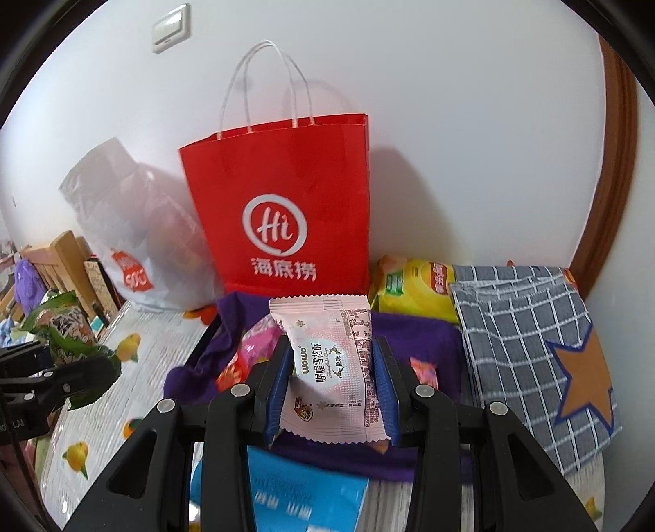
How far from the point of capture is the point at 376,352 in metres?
0.103

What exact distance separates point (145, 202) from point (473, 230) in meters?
0.524

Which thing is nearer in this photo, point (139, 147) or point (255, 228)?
point (255, 228)

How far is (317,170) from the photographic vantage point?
236 mm

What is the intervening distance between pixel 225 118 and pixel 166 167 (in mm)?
168

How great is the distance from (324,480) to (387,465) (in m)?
0.073

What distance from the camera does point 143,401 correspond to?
0.849 feet

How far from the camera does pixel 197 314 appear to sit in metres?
0.395

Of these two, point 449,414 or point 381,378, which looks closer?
point 449,414

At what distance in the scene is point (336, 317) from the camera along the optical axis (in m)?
0.121

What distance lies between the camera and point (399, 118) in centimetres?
29.4

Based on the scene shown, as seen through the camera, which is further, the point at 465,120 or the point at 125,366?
the point at 125,366

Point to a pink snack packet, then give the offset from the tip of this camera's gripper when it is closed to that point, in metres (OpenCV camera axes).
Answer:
(334, 368), offset (0.000, 0.001, -0.028)

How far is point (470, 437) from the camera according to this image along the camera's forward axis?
0.060 metres

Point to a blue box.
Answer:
(303, 495)

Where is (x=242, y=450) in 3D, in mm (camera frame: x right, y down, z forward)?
(-25, 48, 55)

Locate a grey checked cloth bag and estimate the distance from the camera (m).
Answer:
[532, 348], 0.265 m

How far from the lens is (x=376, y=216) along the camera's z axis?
39.4 centimetres

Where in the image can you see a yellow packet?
(418,291)

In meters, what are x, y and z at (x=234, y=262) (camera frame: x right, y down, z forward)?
(-0.143, -0.023, 0.348)

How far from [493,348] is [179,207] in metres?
0.508
